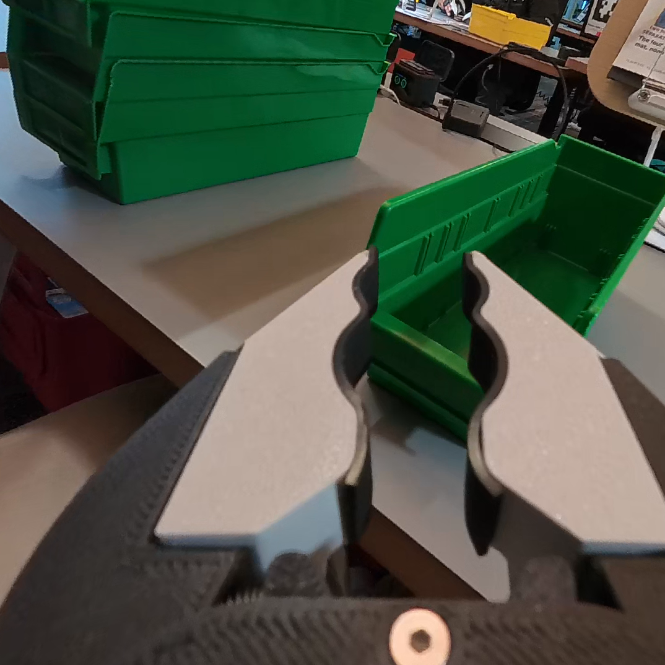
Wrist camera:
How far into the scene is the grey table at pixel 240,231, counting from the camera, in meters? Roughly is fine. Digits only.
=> 0.38
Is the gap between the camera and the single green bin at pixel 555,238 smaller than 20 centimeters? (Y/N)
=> N
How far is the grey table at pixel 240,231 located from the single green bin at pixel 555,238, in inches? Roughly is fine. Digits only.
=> 11
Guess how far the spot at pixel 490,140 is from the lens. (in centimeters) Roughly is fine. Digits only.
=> 71
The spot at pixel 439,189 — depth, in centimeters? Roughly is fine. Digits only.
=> 25
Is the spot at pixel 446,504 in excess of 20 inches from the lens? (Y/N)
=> N
